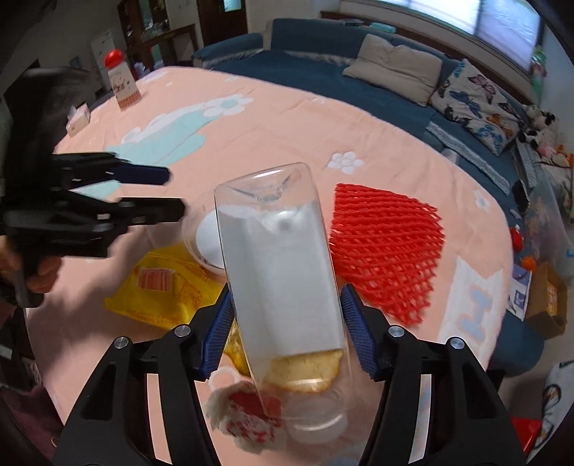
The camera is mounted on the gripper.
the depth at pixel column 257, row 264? Somewhere near 3.6 inches.
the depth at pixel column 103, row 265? Somewhere near 7.7 inches.
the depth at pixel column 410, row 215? Somewhere near 7.5 inches.
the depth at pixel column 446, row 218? Somewhere near 8.7 inches.
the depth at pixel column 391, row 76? Somewhere near 41.3 inches.
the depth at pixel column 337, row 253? Somewhere near 6.9 inches.
